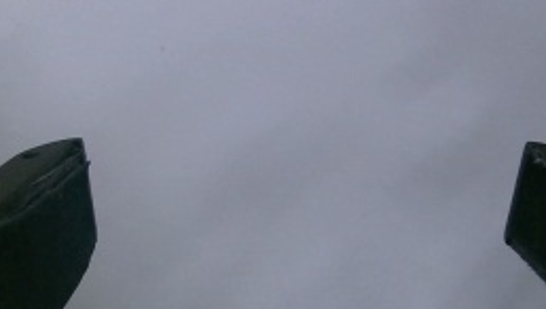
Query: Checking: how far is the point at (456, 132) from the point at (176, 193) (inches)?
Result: 7
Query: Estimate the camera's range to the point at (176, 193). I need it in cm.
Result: 26
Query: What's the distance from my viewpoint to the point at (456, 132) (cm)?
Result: 30
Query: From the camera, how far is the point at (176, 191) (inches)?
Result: 10
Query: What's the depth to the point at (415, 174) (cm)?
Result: 28
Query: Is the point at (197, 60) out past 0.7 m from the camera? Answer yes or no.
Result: No.
